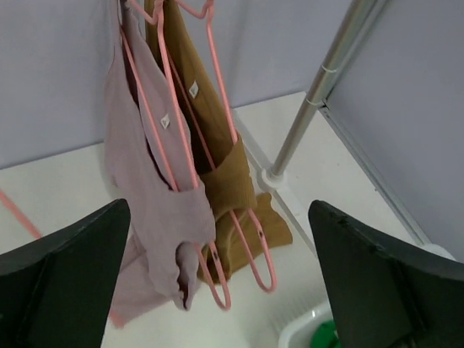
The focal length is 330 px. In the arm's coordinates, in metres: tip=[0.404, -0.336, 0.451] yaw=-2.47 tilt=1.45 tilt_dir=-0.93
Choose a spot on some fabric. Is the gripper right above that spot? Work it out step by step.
Fabric: at (228, 183)
Where the gripper would land: (167, 332)
Gap right in the picture ≈ 0.023 m
Gap up in the picture ≈ 0.072 m
Picture right, in the arm's axes = (cos(yaw), sin(yaw)) = (cos(-2.47), sin(-2.47)) = (-0.783, -0.622)
Picture up, in the arm's axes = (-sin(yaw), cos(yaw)) = (0.622, -0.783)
Move = gap right × picture right + gap up × picture up = 0.023 × (-0.783, -0.622) + 0.072 × (0.622, -0.783) = (0.027, -0.071) m
Target = tip + move = (0.404, -0.336) + (0.027, -0.071) = (0.431, -0.407) m
Length of the move = √(0.027² + (-0.071)²) = 0.076 m
Lined up (within 0.02 m)? 0.076 ≥ 0.02, so no
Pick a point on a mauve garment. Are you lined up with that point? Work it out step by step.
Mauve garment: at (169, 219)
Where the gripper would land: (167, 332)
Gap right in the picture ≈ -0.020 m
Gap up in the picture ≈ 0.067 m
Picture right, in the arm's axes = (cos(yaw), sin(yaw)) = (cos(-2.47), sin(-2.47)) = (-0.783, -0.622)
Picture up, in the arm's axes = (-sin(yaw), cos(yaw)) = (0.622, -0.783)
Move = gap right × picture right + gap up × picture up = -0.020 × (-0.783, -0.622) + 0.067 × (0.622, -0.783) = (0.057, -0.040) m
Target = tip + move = (0.404, -0.336) + (0.057, -0.040) = (0.461, -0.376) m
Length of the move = √(0.057² + (-0.040)²) = 0.070 m
Lined up (within 0.02 m)? 0.070 ≥ 0.02, so no
